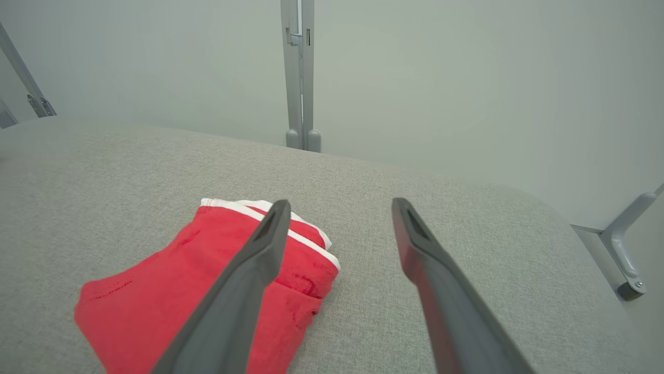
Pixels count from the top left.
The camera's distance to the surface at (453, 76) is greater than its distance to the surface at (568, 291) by 319 mm.
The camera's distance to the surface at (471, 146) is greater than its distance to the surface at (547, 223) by 325 mm.
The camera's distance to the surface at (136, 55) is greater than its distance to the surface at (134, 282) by 523 mm.
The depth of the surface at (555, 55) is 520 mm.
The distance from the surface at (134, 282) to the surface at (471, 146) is 746 mm.
